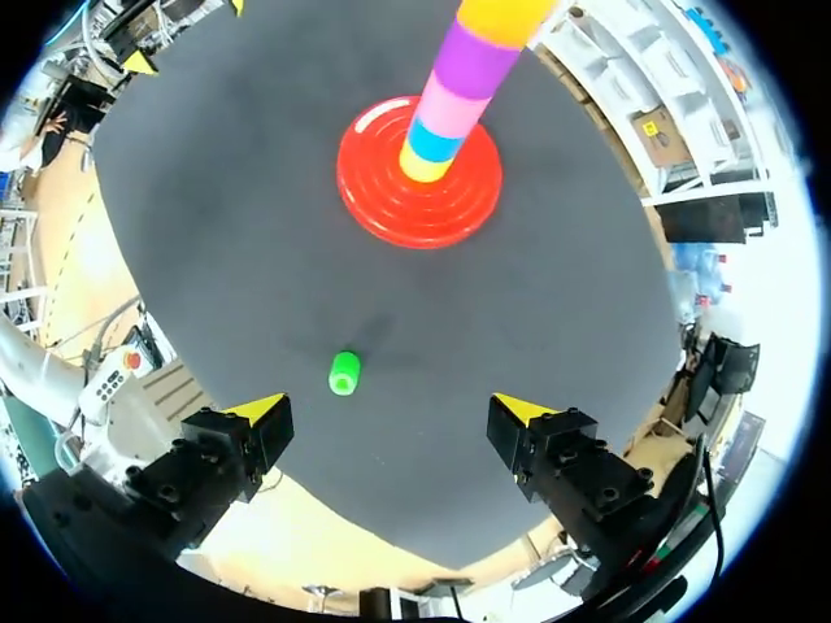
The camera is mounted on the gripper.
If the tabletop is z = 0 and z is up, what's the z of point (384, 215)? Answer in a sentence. Point (384, 215) is 2.1 cm above the tabletop.
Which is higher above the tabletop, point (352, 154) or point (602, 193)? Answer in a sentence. Of point (352, 154) and point (602, 193), point (352, 154) is higher.
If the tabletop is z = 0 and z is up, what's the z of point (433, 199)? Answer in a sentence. Relative to the tabletop, the height of point (433, 199) is 2.1 cm.
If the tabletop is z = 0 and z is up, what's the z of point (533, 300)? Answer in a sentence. Relative to the tabletop, the height of point (533, 300) is 0.0 cm.
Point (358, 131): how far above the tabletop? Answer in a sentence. Point (358, 131) is 2.1 cm above the tabletop.
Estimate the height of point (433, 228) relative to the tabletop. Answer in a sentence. Point (433, 228) is 2.1 cm above the tabletop.
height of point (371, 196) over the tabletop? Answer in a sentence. Point (371, 196) is 2.1 cm above the tabletop.
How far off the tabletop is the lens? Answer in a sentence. The lens's height over the tabletop is 27.3 cm.
